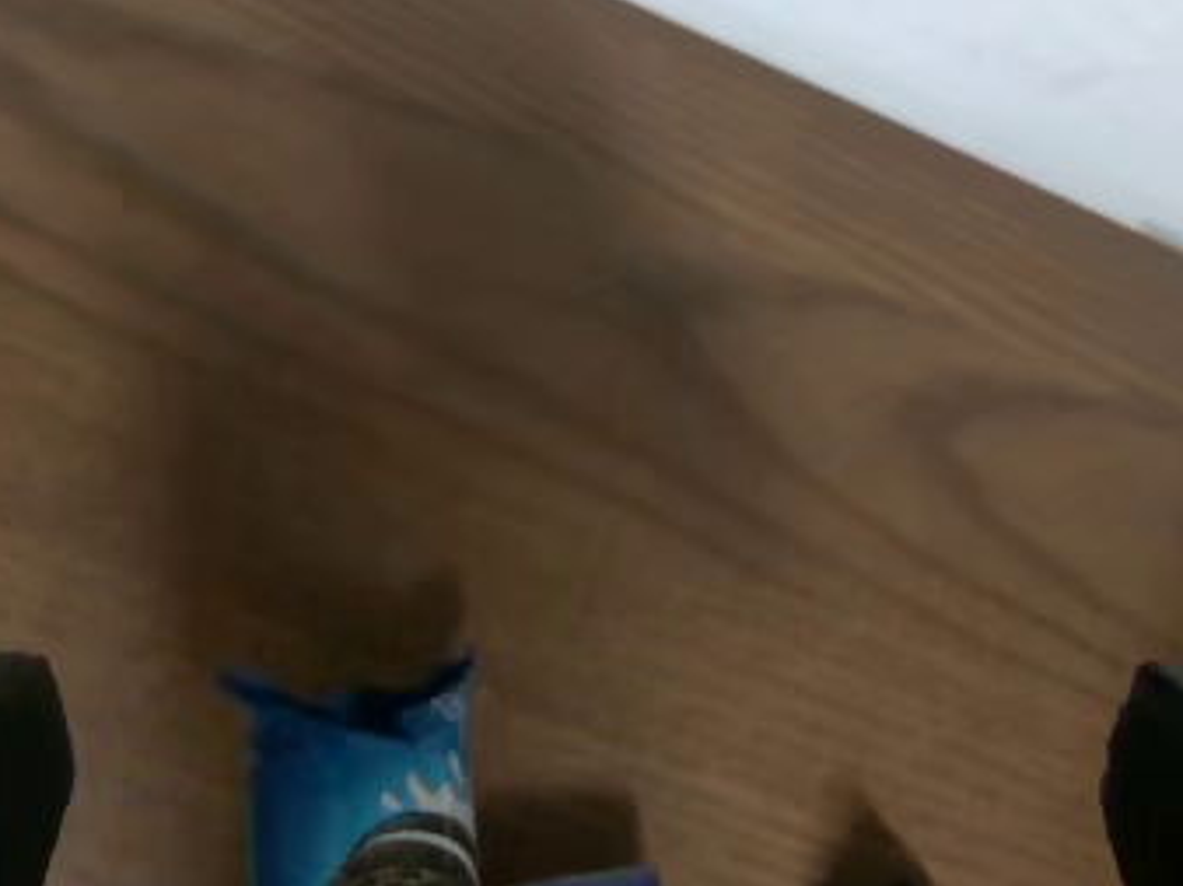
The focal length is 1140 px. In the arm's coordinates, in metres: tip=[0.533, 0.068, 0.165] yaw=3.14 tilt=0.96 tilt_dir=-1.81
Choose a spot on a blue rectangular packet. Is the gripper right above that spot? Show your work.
Blue rectangular packet: at (365, 821)
Going straight down, the gripper lands at: (344, 802)
Gap right in the picture ~ 0.004 m
Gap up in the picture ~ -0.003 m
Picture right, in the arm's axes = (cos(yaw), sin(yaw)) = (cos(3.14), sin(3.14)) = (-1.000, 0.002)
Picture up, in the arm's axes = (-sin(yaw), cos(yaw)) = (-0.002, -1.000)
Move = gap right * picture right + gap up * picture up = 0.004 * (-1.000, 0.002) + (-0.003) * (-0.002, -1.000) = (-0.004, 0.003) m
Goal = tip + move = (0.533, 0.068) + (-0.004, 0.003) = (0.529, 0.071) m
Distance to move = sqrt((-0.004)**2 + 0.003**2) = 0.005 m
Lined up (within 0.02 m)? 0.005 < 0.02, so yes
